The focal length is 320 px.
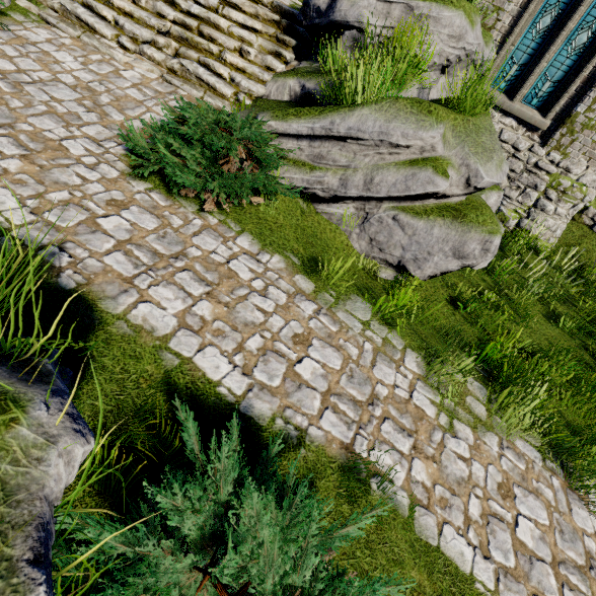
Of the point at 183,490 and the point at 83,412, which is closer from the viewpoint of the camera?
the point at 183,490

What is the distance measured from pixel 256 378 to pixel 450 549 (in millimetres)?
2306

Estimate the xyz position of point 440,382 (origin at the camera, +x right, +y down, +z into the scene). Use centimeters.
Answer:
(179, 106, 402)

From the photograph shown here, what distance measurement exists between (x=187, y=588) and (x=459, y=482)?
112 inches

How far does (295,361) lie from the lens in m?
3.53

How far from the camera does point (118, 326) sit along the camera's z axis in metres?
3.01

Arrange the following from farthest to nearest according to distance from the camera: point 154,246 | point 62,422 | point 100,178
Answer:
point 100,178 → point 154,246 → point 62,422

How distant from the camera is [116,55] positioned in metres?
6.00

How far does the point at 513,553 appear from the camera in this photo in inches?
121

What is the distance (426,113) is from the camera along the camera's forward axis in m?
4.70

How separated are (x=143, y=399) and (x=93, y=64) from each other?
625 cm

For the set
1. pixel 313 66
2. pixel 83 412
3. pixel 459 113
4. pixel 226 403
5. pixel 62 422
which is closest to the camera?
pixel 62 422

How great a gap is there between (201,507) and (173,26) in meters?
8.09

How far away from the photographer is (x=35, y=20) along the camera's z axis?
6.07 metres

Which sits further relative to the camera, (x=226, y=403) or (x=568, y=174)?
(x=568, y=174)

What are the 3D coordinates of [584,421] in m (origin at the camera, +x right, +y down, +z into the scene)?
(4.47, 1.92, 4.95)

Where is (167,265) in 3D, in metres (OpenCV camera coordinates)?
(-1.47, -0.37, 3.70)

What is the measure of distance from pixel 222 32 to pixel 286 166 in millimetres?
3894

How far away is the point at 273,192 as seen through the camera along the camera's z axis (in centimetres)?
484

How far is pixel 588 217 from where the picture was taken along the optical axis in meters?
10.3

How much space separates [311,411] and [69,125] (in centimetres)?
507

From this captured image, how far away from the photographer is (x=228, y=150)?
4.54 metres
